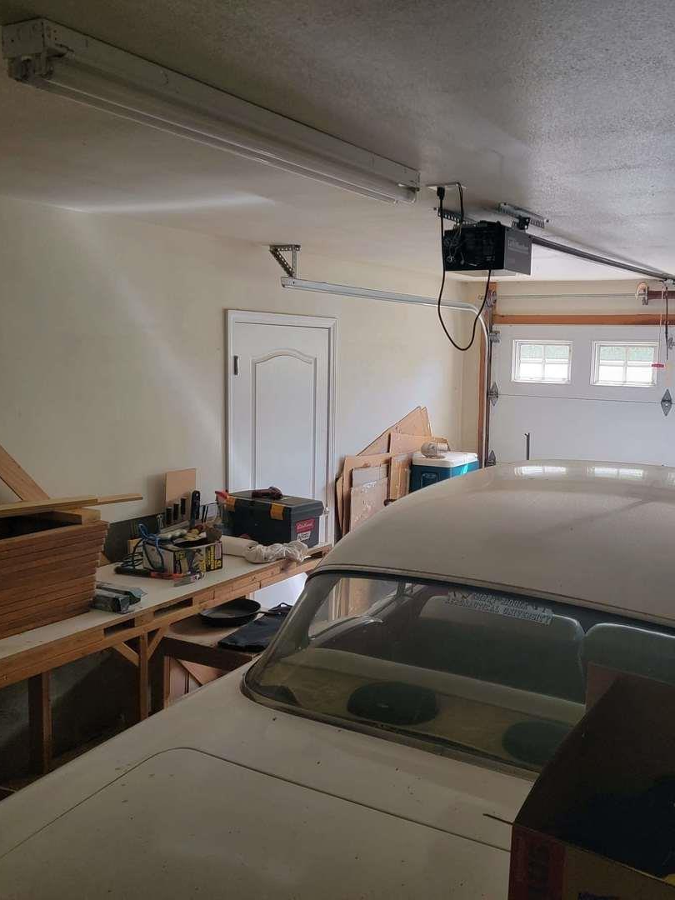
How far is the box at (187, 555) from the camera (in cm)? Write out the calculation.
Endpoints: (162, 560), (223, 556)
True size ≈ 27.2 cm
Size in pixels = √((223 - 162)² + (560 - 556)²) = 61 px
Focal length ≈ 830 px
Depth = focal length × true size / size in pixels = 830 × 27.2 / 61 = 370.1 cm
